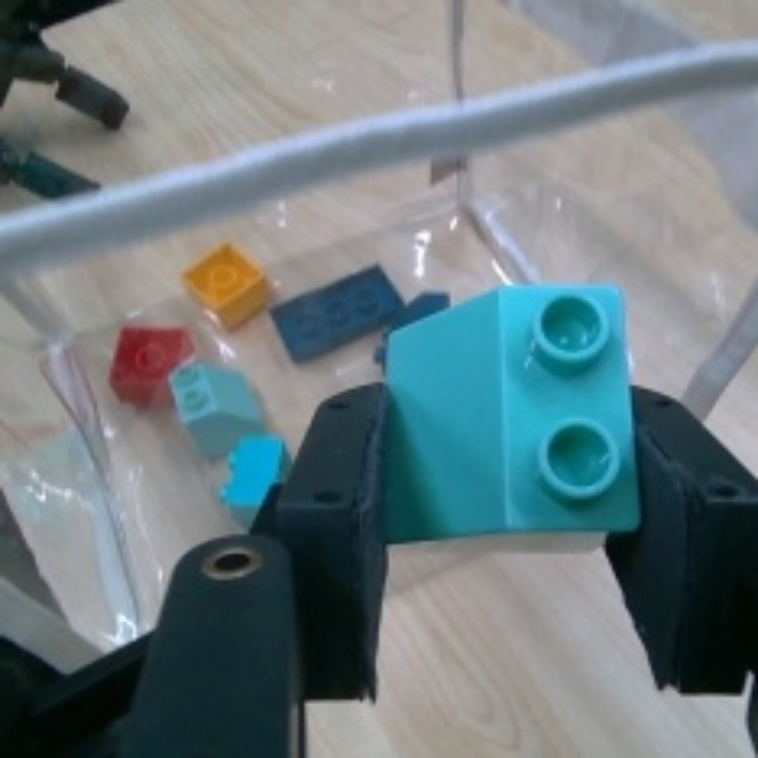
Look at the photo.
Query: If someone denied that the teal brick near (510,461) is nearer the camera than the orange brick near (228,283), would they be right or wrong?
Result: Wrong.
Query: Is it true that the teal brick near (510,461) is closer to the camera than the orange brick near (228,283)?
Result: Yes.
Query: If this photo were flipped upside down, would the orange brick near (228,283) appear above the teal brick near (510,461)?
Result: No.
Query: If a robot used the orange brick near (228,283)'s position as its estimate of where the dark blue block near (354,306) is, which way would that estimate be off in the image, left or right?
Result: Left.
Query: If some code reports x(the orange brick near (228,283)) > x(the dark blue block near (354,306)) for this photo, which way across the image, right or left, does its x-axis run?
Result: Left.
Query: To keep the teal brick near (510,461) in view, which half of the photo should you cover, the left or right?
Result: Left.
